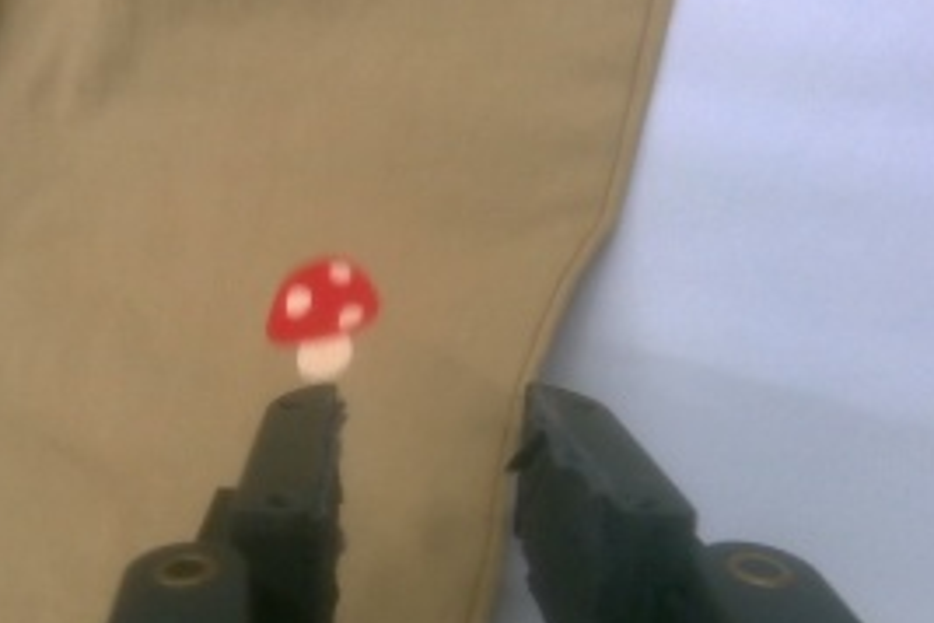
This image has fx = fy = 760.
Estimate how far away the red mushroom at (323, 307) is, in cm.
15.9
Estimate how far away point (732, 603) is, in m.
0.064
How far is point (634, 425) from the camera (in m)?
0.137
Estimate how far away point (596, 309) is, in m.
0.145
